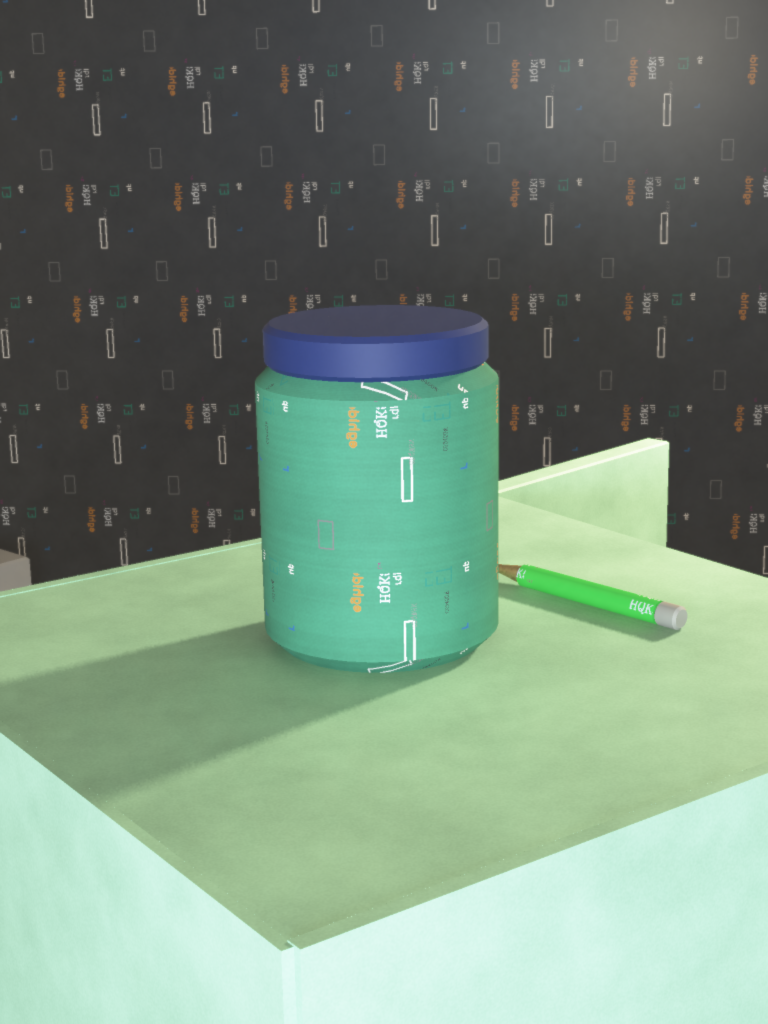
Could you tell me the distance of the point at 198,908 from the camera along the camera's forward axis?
411 millimetres

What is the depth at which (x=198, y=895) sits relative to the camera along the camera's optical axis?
1.344ft

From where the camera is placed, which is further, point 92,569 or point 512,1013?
point 92,569

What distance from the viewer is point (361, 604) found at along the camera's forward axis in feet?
1.77

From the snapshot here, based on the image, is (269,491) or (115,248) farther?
(115,248)

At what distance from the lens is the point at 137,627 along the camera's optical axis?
0.60m

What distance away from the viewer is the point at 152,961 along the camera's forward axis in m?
0.44

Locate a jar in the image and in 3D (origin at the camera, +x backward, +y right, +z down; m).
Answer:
[378,486], at (-0.529, -0.002, -0.008)

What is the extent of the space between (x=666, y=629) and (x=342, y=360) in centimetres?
16.2

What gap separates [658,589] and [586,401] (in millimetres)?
2362

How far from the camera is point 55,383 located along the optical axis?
3072 millimetres

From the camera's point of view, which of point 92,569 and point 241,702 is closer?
point 241,702

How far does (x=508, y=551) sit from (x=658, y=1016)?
0.861ft

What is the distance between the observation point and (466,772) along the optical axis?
472 mm

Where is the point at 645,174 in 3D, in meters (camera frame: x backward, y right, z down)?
(-2.854, 0.460, -0.594)

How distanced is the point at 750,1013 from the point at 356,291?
8.347ft

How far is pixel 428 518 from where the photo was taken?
53.5cm

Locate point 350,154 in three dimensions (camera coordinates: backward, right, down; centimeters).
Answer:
(-290.0, -6.0, -63.9)
